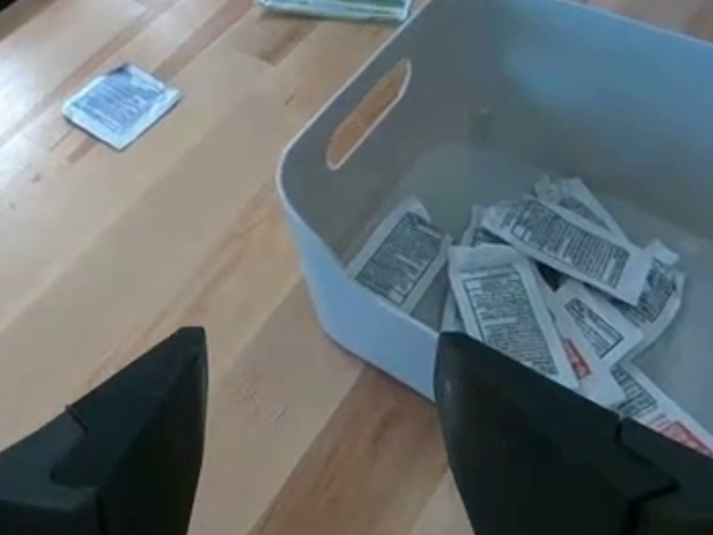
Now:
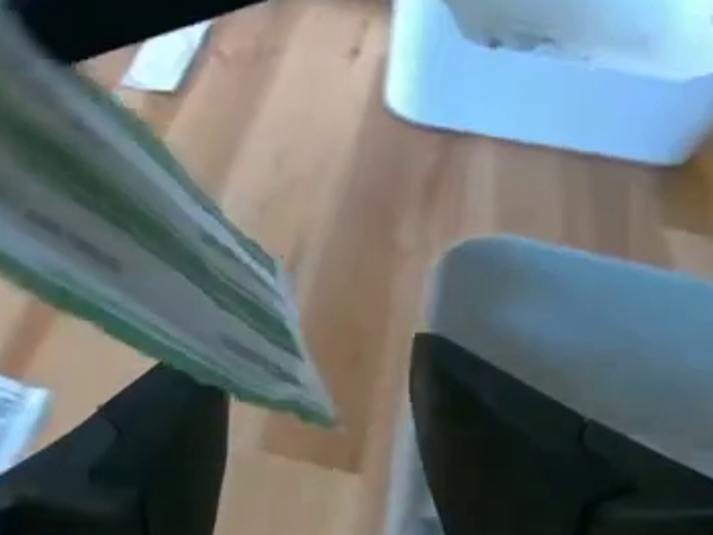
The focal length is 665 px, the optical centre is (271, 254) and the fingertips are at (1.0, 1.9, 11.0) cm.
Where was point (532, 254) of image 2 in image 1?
[539, 4]
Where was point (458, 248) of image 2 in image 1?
out of view
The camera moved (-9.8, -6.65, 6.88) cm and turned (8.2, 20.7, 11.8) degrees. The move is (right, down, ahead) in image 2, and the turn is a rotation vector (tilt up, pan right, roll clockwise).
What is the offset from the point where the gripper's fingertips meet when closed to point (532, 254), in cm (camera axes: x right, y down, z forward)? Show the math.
In image 1: (539, 4)
Lens distortion: small
Corrected for the turn = (539, 4) rotated by (-8.2, -20.7, -11.8) degrees = (240, 99)
Parallax in x = 240 - 532 = -292 px
Pixels from centre = 240 - 271 = -31 px
Depth = (focal length * move right - pixels from centre * move ahead) / parallax = (665 * (-9.8) - (-31) * 6.88) / (-292) = (-6517 - (-213.28)) / (-292) = -6303.72 / (-292) = 21.6 cm
Right of the camera = (x - centre x) * depth / focal length = (532 - 271) * 21.6 / 665 = 8.5 cm
Down from the camera = (y - centre y) * depth / focal length = (254 - 254) * 21.6 / 665 = 0.0 cm
Offset = (right, down, depth) - fingertips = (8.5, 0.0, 21.6) - (1.0, 1.9, 11.0) = (7.5, -1.9, 10.6) cm
Would the fingertips close on that exact spot? no
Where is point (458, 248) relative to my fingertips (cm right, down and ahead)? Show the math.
In image 1: out of view, so can't triangulate
Depth ≈ 20.6 cm
Right of the camera = (x - centre x) * depth / focal length = (458 - 271) * 20.6 / 665 = 5.8 cm
Down from the camera = (y - centre y) * depth / focal length = (248 - 254) * 20.6 / 665 = -0.2 cm
Offset = (right, down, depth) - fingertips = (5.8, -0.2, 20.6) - (1.0, 1.9, 11.0) = (4.8, -2.1, 9.6) cm
Would the fingertips close on that exact spot? no
